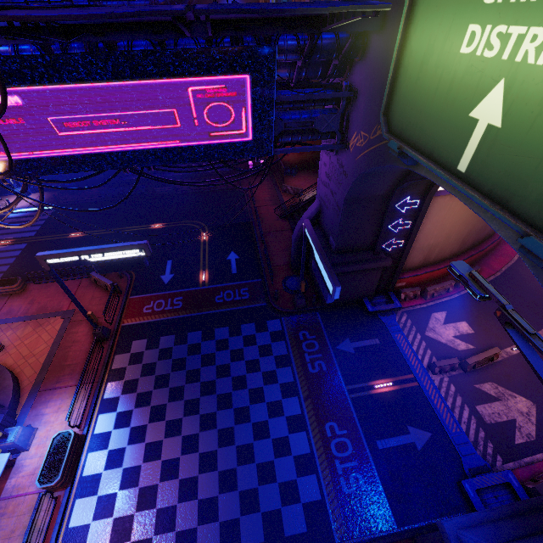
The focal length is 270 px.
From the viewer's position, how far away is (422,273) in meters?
20.4

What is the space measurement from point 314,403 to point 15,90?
60.0ft

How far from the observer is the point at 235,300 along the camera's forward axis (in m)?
20.7

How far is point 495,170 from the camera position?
17.7 ft

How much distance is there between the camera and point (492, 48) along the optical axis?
5156mm

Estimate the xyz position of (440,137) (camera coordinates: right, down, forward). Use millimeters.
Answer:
(4159, -3284, 6672)

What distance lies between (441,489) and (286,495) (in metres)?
7.05

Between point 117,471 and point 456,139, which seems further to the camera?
point 117,471

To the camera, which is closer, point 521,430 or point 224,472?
point 224,472

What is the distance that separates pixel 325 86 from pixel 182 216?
21254 mm

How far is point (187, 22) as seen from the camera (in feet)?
26.9

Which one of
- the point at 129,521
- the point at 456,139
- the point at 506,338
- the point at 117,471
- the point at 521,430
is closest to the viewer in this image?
the point at 456,139

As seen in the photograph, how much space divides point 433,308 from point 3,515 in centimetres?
2599

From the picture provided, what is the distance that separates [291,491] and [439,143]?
1474 centimetres

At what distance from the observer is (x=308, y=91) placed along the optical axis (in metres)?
11.9

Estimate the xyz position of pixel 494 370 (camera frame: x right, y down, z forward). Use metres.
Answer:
(13.38, 5.94, 16.31)

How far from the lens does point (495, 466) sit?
12922 mm

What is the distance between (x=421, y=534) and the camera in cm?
1116

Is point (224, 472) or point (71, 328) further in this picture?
point (71, 328)

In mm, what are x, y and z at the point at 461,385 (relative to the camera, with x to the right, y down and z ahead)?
(11011, 6597, 15695)

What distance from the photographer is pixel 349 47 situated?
32.6 feet

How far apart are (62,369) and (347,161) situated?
20.5 meters

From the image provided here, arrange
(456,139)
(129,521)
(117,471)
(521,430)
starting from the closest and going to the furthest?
(456,139) → (129,521) → (117,471) → (521,430)
